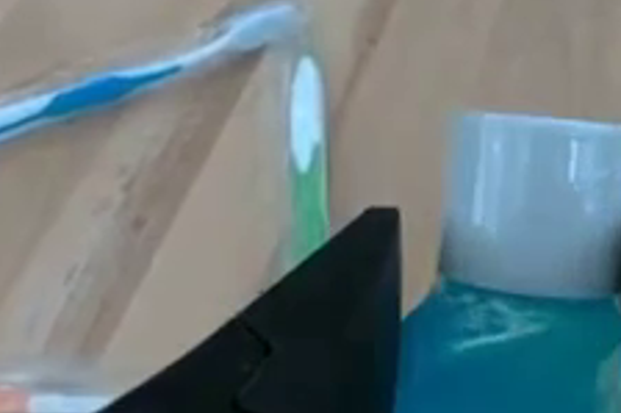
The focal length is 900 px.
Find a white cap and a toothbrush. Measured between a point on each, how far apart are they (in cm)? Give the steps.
White cap: at (539, 189), depth ≈ 9.8 cm
Toothbrush: at (267, 23), depth ≈ 37.8 cm
Offset in the image plane ≈ 8.7 cm
Depth offset = 37.8 − 9.8 = 28.0 cm
Total distance = √(offset in the image plane² + depth offset²) = √(8.7² + 28.0²) = 29.3 cm
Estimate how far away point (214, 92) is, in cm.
36.2
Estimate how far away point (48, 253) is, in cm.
31.6
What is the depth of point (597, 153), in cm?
10.0
